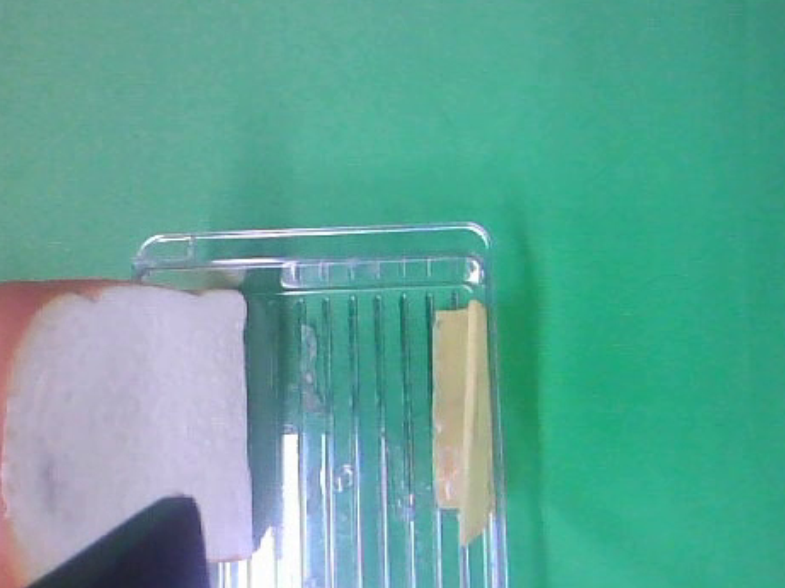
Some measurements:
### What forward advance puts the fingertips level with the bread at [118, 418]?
13.5 centimeters.

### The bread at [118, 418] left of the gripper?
Yes.

